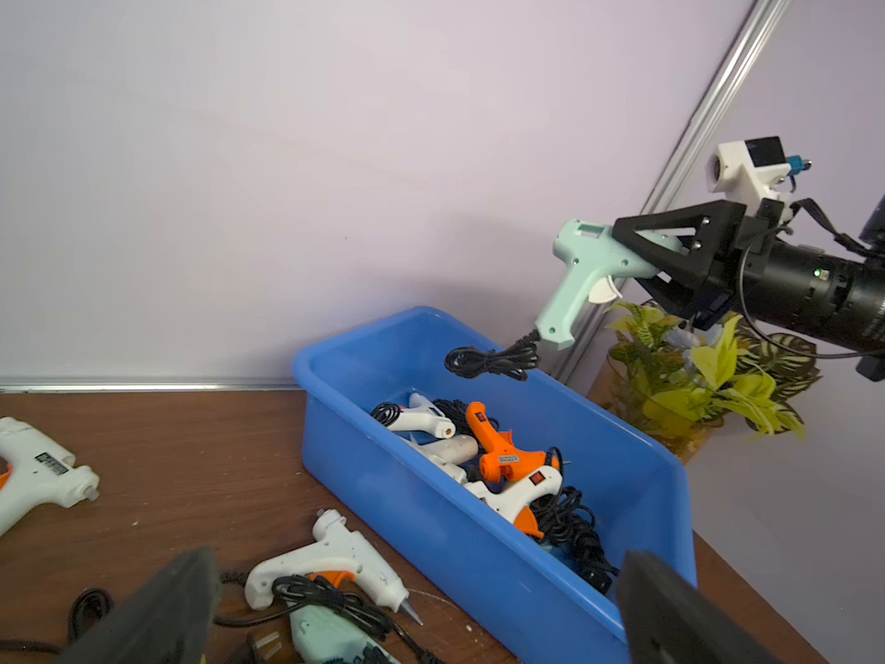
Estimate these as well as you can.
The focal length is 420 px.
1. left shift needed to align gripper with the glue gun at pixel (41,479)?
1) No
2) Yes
2) Yes
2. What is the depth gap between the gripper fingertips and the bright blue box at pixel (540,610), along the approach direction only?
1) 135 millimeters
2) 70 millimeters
1) 135 millimeters
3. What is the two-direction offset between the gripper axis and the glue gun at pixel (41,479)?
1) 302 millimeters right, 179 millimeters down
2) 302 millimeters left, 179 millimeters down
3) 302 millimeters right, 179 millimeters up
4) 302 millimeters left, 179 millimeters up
2) 302 millimeters left, 179 millimeters down
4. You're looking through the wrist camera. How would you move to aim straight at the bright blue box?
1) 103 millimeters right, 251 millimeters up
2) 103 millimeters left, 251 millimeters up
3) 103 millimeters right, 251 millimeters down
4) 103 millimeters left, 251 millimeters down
3) 103 millimeters right, 251 millimeters down
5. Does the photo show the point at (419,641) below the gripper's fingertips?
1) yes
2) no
1) yes
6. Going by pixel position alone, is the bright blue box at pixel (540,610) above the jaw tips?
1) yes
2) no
2) no
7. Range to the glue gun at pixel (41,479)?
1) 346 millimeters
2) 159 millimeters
1) 346 millimeters
